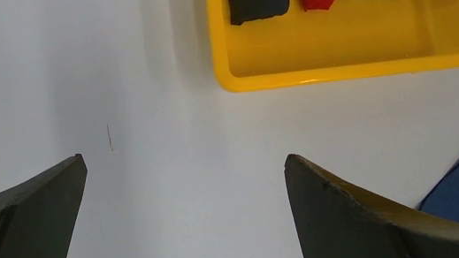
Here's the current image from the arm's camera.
What's the straight-line gap from fingertip to the yellow tray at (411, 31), in m? Reply in plain English.
Answer: 0.319 m in a straight line.
